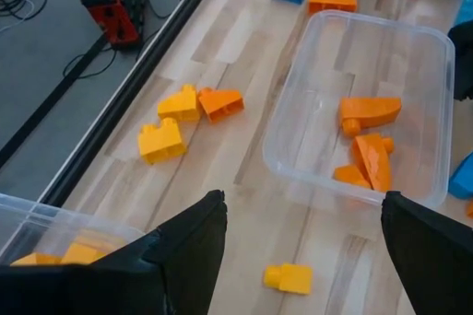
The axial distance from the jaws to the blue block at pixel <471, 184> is 27.5 centimeters.
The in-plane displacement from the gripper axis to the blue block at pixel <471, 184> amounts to 25.7 centimeters right and 12.7 centimeters down.
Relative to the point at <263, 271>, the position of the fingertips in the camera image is higher.
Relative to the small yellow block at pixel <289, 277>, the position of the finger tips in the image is higher.
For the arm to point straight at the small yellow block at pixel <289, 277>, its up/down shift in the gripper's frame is 21.3 centimeters down.
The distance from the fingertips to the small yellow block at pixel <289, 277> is 28.7 centimeters.
